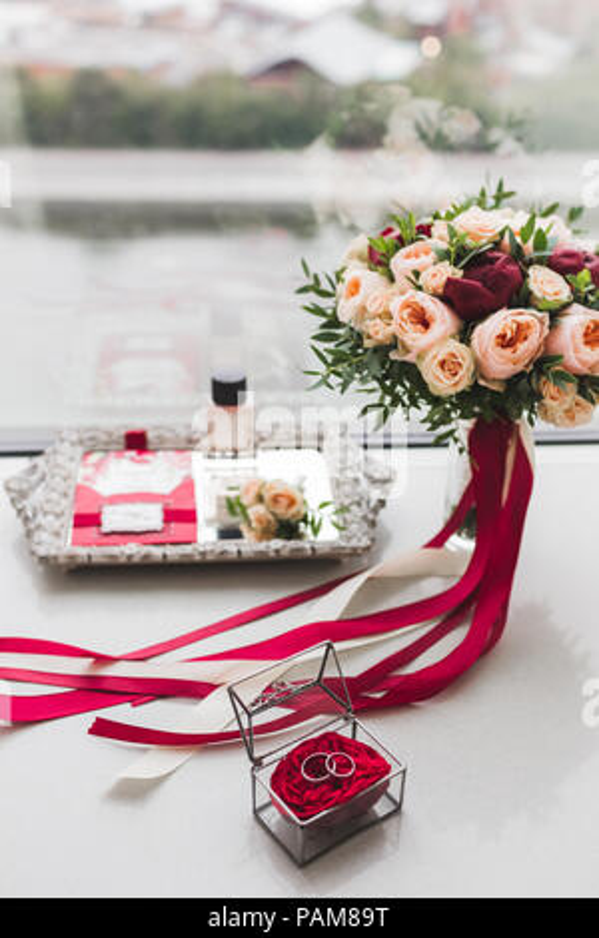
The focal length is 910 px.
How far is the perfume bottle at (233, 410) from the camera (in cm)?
118.9
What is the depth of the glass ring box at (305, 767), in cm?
76.9
